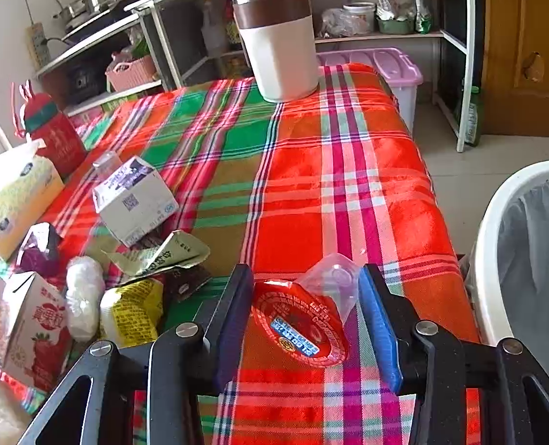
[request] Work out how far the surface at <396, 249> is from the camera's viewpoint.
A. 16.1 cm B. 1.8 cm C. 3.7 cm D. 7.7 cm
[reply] A
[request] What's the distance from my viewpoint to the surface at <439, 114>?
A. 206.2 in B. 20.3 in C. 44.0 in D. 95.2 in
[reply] C
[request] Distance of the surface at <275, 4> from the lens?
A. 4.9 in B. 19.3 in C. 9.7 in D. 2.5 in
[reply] C
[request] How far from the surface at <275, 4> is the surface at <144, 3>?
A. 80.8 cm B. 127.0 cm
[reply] A
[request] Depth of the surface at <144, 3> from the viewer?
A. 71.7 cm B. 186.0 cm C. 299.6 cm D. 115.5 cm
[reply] A
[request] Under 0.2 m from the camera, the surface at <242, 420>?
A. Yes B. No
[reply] A
